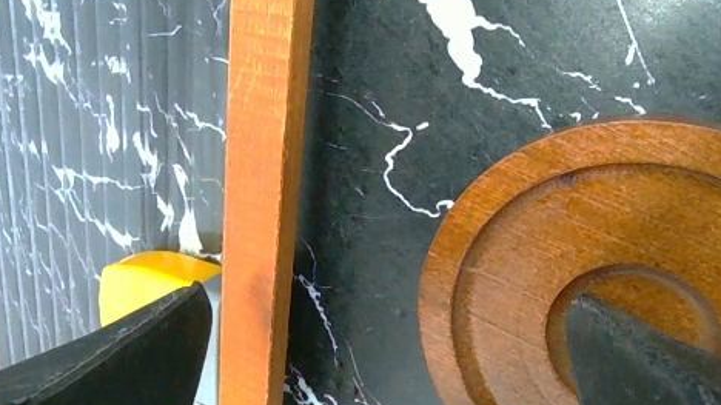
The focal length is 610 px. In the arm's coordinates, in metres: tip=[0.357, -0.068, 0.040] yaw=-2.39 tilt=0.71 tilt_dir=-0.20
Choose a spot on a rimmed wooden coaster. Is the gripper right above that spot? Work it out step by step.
Rimmed wooden coaster: pixel (692, 225)
Where the gripper would land: (412, 283)
Error right in the image ≈ 0.065 m
Error up in the image ≈ 0.024 m
Image right, in the arm's axes = (cos(yaw), sin(yaw)) = (cos(-2.39), sin(-2.39)) = (-0.731, -0.683)
Image up, in the arm's axes = (-sin(yaw), cos(yaw)) = (0.683, -0.731)
Move = error right * image right + error up * image up = 0.065 * (-0.731, -0.683) + 0.024 * (0.683, -0.731) = (-0.031, -0.062) m
Target = tip + move = (0.357, -0.068) + (-0.031, -0.062) = (0.326, -0.130) m
Length of the move = sqrt((-0.031)^2 + (-0.062)^2) = 0.069 m
Lined up (within 0.02 m)? 0.069 >= 0.02, so no
